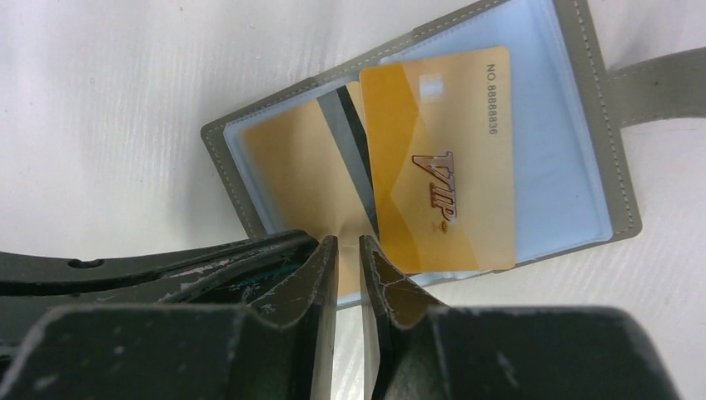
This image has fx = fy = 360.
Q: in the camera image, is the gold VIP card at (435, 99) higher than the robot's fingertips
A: Yes.
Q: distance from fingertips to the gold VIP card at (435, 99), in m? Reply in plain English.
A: From the end effector fingertips to the gold VIP card at (435, 99) it is 0.066 metres.
